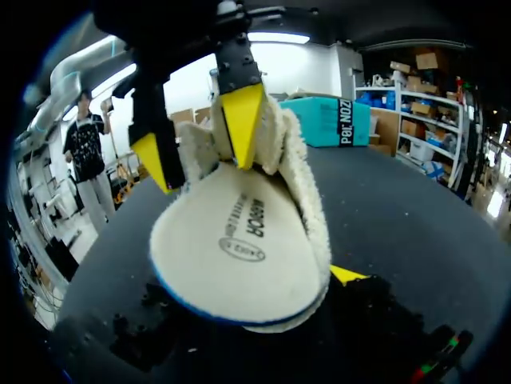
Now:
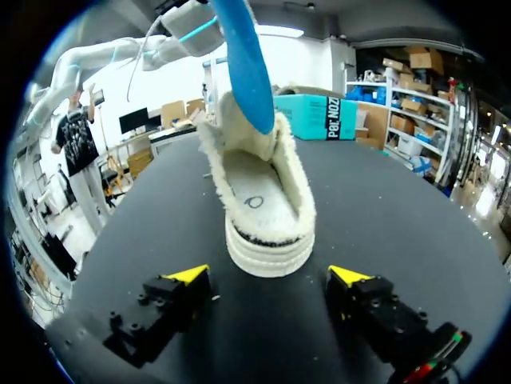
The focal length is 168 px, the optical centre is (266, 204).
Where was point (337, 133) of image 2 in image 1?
[350, 139]
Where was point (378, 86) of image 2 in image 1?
[387, 91]
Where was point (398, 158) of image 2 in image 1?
[411, 164]
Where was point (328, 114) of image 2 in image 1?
[340, 118]
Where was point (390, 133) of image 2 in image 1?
[401, 138]
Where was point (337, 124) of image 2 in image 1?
[350, 129]
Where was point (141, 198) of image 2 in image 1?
[133, 211]
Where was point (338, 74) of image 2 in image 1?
[347, 79]
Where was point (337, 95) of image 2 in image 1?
[347, 99]
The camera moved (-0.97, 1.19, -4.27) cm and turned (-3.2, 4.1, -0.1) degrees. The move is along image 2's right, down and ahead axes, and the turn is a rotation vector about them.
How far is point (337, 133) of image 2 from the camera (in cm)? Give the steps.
In image 1: (350, 139)
Lens distortion: too large to triangulate
Depth by eye ≈ 49.6 cm
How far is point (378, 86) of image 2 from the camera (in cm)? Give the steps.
In image 1: (387, 91)
Lens distortion: too large to triangulate
Depth by eye ≈ 192.6 cm
